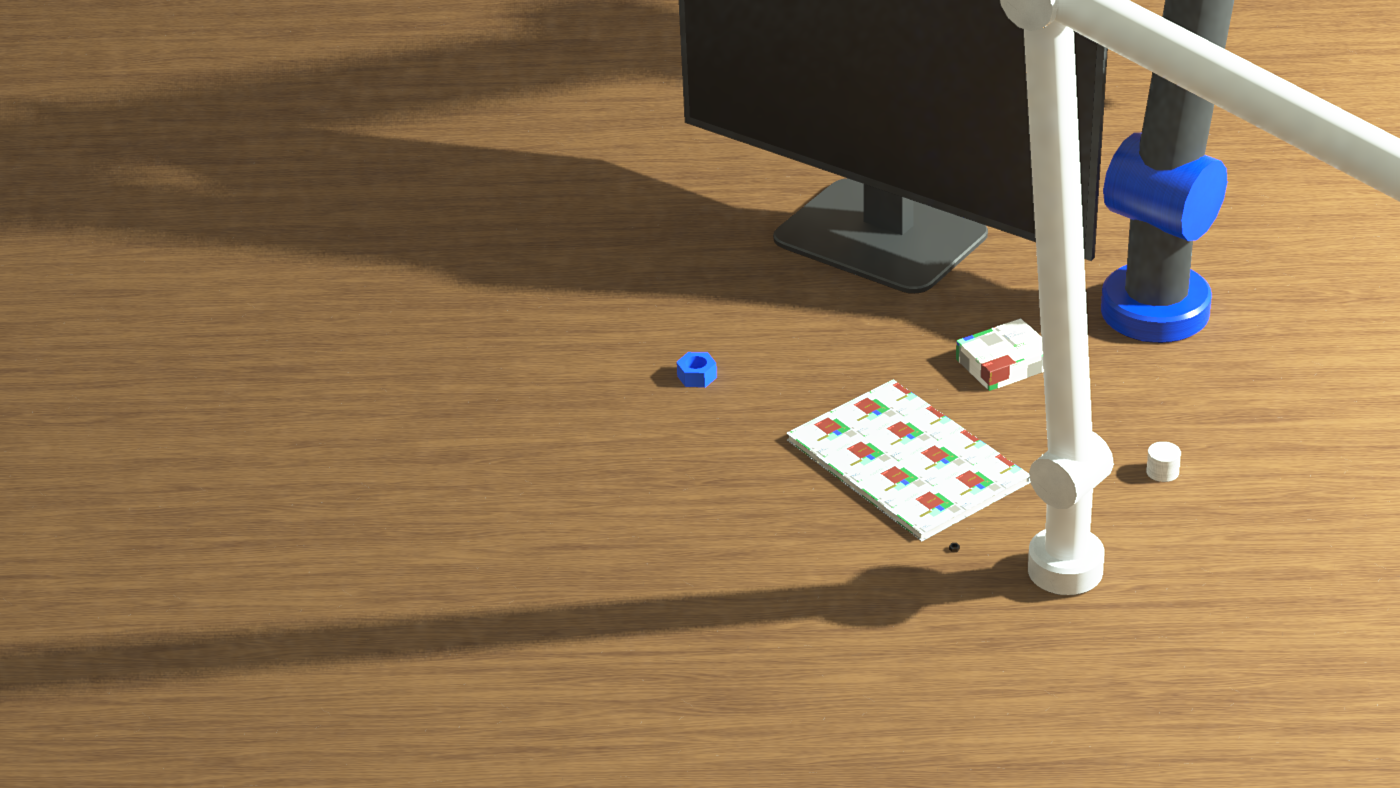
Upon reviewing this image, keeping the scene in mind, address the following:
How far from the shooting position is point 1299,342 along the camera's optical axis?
2.919 m

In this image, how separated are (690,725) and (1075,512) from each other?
1.422 ft

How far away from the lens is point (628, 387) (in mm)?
2900

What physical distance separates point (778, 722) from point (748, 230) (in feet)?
2.809

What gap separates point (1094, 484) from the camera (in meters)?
2.528

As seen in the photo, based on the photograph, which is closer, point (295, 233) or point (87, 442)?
point (87, 442)

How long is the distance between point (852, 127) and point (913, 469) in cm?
50.1

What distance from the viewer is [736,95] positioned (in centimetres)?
314.1

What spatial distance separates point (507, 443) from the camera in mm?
2826

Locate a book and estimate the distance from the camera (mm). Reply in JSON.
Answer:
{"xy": [908, 459], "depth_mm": 2760}

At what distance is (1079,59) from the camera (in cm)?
280.3

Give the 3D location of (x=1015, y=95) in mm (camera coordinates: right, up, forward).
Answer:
(350, 331, 2881)

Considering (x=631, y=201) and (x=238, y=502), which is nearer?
(x=238, y=502)

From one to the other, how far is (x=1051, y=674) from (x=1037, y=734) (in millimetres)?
84

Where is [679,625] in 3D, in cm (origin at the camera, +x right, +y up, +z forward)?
(-2.0, -23.0, 257.7)

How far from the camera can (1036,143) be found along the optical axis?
2.332 m

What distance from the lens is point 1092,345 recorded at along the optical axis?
2930 mm

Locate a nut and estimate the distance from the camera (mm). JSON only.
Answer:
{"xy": [696, 369], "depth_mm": 2888}

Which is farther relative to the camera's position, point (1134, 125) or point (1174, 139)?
point (1134, 125)
